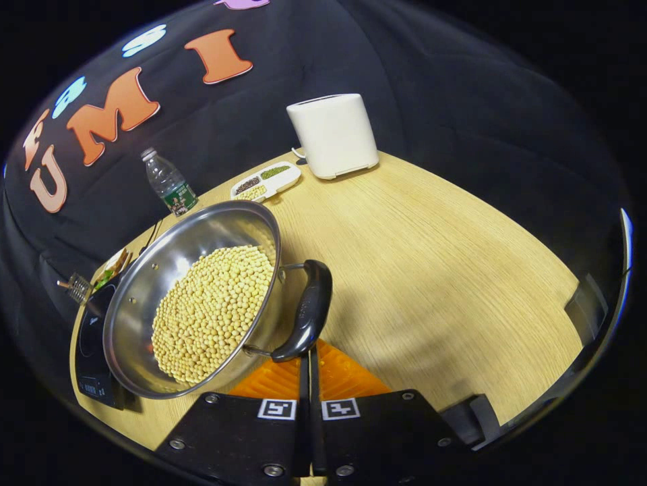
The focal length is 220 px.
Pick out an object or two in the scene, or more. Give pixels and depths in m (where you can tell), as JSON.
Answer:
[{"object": "counter", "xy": [447, 270], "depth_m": 0.165}, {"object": "cooktop", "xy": [94, 344]}, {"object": "pot", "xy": [197, 304], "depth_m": 0.204}]

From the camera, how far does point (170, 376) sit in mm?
133

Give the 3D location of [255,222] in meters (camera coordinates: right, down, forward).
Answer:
(-0.070, -0.025, 0.216)

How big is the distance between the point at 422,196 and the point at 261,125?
20.97 inches

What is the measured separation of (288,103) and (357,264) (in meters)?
0.60

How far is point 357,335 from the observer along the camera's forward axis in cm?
14.8

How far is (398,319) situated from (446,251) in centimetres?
8.7

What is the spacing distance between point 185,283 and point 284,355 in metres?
0.21

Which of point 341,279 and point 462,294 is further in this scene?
point 341,279

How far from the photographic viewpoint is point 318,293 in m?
0.11

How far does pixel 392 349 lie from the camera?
0.13m

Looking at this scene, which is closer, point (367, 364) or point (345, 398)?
point (345, 398)

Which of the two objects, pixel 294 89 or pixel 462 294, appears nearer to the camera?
pixel 462 294

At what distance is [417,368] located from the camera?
114 millimetres

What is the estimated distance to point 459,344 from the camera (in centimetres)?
11.5

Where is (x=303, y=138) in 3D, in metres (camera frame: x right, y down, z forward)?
(-0.027, -0.178, 0.285)

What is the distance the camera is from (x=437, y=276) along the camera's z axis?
0.538ft

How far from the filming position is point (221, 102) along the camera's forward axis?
1.425 feet
